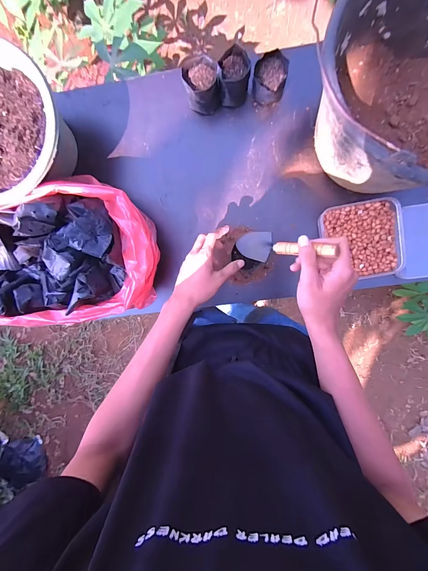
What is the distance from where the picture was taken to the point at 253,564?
17.4 centimetres

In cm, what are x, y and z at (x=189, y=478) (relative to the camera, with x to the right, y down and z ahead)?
(-1.9, 15.4, 22.2)

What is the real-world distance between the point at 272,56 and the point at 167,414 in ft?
1.977

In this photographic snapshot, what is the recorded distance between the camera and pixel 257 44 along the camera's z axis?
1.215 m

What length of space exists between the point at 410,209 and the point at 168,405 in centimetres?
64.8

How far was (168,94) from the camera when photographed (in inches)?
22.42

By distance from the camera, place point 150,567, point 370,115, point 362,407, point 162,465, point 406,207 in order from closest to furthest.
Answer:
1. point 150,567
2. point 162,465
3. point 362,407
4. point 370,115
5. point 406,207

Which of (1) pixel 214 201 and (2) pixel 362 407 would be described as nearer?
(2) pixel 362 407

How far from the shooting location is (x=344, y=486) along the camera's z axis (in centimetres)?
23.6

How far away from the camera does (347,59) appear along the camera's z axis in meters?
0.470

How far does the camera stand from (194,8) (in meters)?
1.204

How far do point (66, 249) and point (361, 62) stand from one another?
597 mm

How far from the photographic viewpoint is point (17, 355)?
1473 millimetres

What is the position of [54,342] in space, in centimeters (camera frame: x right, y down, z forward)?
(-84.6, 30.0, 146.9)

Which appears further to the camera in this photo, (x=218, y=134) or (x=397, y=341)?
(x=397, y=341)

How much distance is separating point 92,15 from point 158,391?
3.611 feet

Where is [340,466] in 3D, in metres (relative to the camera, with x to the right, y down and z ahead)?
(0.120, 0.172, 0.263)

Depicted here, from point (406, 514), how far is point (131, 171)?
2.331 feet

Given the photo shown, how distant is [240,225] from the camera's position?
602 mm

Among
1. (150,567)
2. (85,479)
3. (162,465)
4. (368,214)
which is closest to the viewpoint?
(150,567)

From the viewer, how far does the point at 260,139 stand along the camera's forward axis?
1.882 feet

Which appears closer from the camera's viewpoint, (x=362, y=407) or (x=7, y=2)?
(x=362, y=407)

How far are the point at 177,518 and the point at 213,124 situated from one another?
2.064 feet
